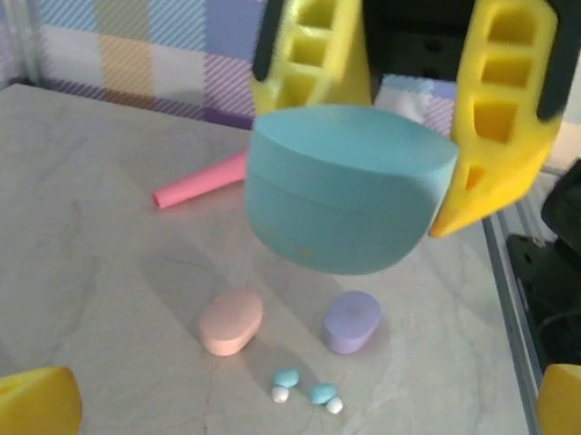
1. Is there a pink case in view?
yes
2. I need the actual distance from the spot at (x=302, y=138) to the spot at (x=88, y=268), not the on-screen one. Reply in plain English.
About 39.4 centimetres.
3. What's the camera's distance to the purple case? Reply in plain English. Not visible? Then just say "n/a".
Looks like 37.4 centimetres.
